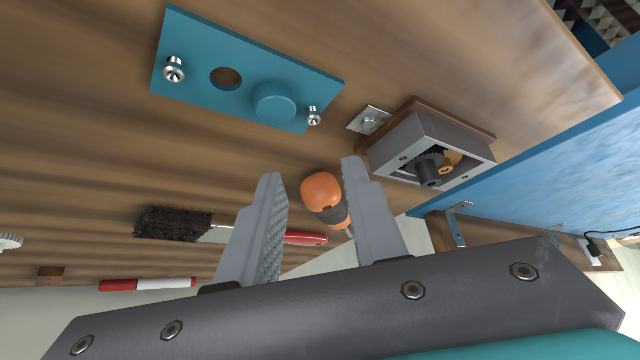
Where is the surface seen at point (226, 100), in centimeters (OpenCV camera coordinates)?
(-5.0, -4.3, 15.7)

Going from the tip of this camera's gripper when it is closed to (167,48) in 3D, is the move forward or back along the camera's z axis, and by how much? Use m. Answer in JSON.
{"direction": "back", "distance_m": 0.026}

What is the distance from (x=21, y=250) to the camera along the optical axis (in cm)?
30.5

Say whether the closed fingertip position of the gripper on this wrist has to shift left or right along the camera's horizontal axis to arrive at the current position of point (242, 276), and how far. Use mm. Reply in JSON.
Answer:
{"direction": "left", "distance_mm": 20}

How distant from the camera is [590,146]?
1.313ft

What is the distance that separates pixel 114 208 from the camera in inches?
9.98

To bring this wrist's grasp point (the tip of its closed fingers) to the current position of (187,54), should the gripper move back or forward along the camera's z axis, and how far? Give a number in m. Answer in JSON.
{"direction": "back", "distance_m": 0.023}

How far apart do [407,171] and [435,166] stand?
2.2 cm

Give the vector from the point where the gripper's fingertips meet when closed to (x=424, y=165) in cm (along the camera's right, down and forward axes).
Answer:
(7.5, -1.0, 4.7)

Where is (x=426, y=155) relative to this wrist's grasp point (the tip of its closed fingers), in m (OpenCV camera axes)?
(0.075, -0.017, 0.044)

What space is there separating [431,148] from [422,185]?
26 millimetres

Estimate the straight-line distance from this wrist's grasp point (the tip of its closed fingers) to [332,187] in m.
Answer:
0.079

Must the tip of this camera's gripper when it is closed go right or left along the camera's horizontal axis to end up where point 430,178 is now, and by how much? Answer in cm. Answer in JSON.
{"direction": "right", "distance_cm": 7.7}

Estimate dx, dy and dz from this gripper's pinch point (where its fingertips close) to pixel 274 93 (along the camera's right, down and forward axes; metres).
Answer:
(-0.019, -0.044, -0.007)

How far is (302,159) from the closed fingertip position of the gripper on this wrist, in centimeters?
7.6

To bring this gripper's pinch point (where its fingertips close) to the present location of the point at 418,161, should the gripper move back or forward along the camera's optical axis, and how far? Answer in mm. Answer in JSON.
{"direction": "forward", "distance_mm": 50}

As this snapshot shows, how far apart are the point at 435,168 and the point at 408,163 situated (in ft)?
0.059

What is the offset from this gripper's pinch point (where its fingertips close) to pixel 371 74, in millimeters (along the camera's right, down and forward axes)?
(32, -58, 8)

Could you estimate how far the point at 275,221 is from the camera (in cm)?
12.3

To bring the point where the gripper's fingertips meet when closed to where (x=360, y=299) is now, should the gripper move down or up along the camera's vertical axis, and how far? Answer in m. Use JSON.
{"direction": "down", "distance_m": 0.023}
